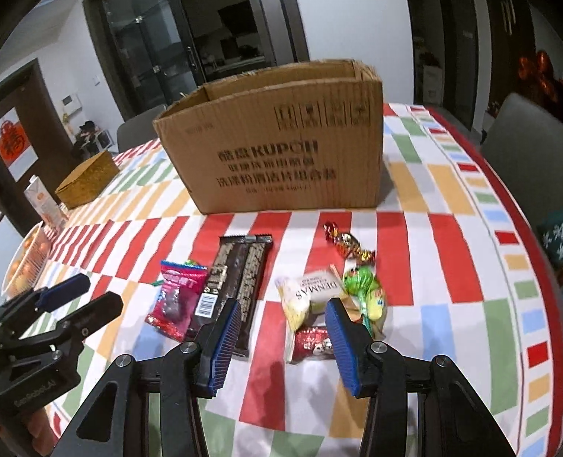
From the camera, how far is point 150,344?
18.9cm

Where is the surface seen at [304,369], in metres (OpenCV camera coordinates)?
(0.018, 0.110, 0.155)

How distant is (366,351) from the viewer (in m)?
0.07

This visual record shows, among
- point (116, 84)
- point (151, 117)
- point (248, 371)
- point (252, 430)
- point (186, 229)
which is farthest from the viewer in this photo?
point (116, 84)

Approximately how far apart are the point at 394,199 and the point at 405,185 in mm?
38

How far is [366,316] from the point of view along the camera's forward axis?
16.1 cm

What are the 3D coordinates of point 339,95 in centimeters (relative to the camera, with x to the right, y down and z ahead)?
(4.7, -11.1, 16.3)

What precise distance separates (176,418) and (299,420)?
0.13 m

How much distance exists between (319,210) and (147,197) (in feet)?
1.12

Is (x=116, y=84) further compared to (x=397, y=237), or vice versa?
(x=116, y=84)

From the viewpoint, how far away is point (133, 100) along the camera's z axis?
1.46 metres

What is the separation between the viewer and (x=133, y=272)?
10.53 inches

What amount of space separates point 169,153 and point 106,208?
14.29 inches

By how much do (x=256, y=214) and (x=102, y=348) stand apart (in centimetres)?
27.1

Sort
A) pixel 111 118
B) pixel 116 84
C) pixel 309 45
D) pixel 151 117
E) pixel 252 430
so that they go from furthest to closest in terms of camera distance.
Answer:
pixel 111 118
pixel 116 84
pixel 309 45
pixel 151 117
pixel 252 430

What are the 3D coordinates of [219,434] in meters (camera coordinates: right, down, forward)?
(-0.051, 0.164, 0.122)

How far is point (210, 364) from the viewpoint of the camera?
0.215 ft

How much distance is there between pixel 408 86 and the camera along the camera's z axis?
3.309ft

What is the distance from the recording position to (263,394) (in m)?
0.14

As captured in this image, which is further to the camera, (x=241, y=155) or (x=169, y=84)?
(x=169, y=84)

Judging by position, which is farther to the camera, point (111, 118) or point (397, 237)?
point (111, 118)

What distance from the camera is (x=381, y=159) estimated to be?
206 mm

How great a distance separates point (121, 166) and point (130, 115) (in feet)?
4.63
